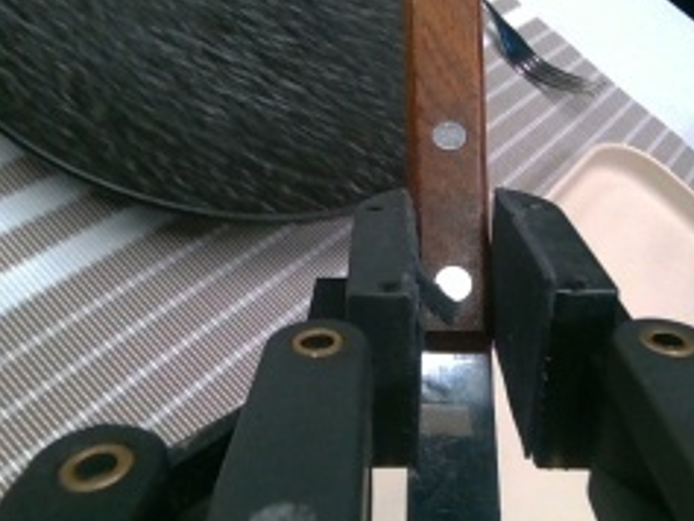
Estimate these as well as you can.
By my estimate, the knife at x=443, y=106 is 10.9 centimeters from the camera.
Measured from the camera, the closer of the spot at pixel x=203, y=16 and the spot at pixel x=396, y=361 is the spot at pixel x=396, y=361.
The distance from the fork at x=534, y=60 to the dark round plate at x=162, y=48 is 19.9 centimeters.
